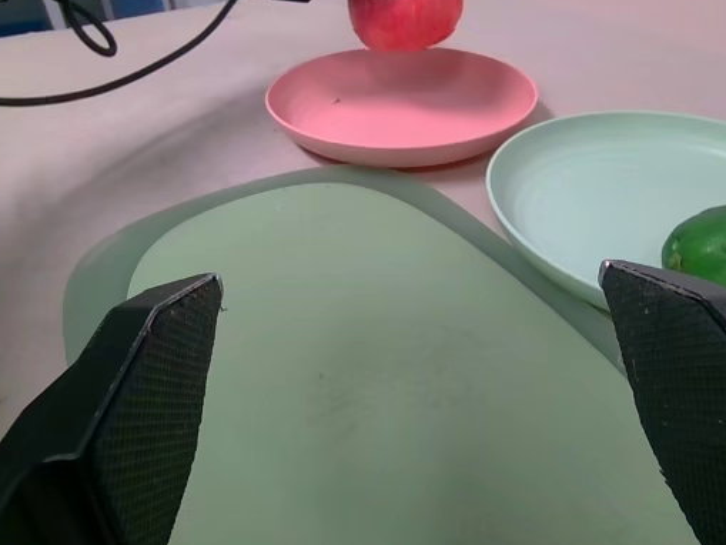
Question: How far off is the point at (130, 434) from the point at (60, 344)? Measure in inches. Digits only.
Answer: 8.6

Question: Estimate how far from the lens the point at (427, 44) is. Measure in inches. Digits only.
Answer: 15.0

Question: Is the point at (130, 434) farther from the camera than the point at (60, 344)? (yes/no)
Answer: No

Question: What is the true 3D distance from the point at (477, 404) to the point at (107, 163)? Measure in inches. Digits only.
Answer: 12.2

